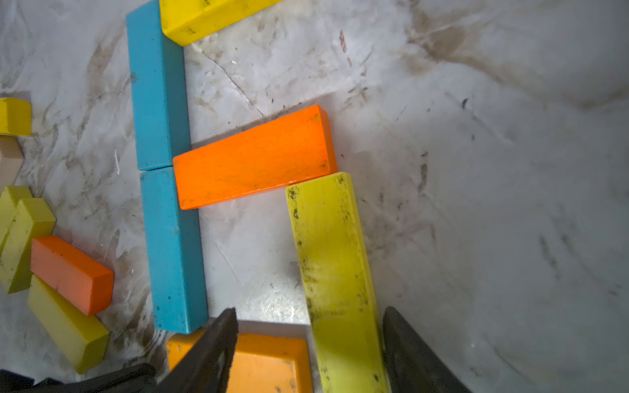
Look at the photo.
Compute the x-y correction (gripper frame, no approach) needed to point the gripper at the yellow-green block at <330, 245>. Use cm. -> 0.8 cm to the right; 2.9 cm up
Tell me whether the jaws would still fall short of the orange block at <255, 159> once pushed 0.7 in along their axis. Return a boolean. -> true
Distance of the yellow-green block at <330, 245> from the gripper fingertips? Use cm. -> approx. 3.2 cm
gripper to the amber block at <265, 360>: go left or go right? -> left
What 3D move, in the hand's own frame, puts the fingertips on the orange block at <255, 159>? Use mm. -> 27 mm to the left; 55 mm up; 38 mm forward
